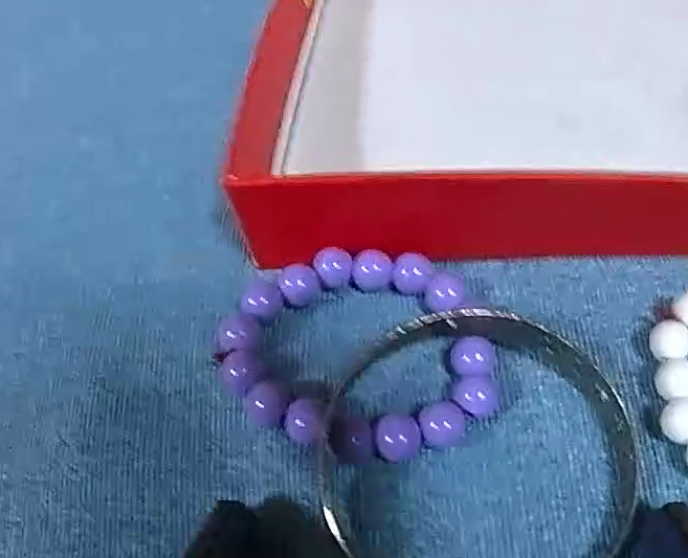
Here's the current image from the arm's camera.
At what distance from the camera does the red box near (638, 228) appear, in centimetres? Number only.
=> 13.6
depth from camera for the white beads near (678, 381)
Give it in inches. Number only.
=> 4.6
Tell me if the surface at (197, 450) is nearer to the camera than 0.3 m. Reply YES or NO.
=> YES
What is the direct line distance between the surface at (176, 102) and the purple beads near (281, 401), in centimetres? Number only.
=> 13.4
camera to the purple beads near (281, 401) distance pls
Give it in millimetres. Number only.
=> 131
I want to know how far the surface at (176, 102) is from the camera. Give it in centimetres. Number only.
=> 21.9
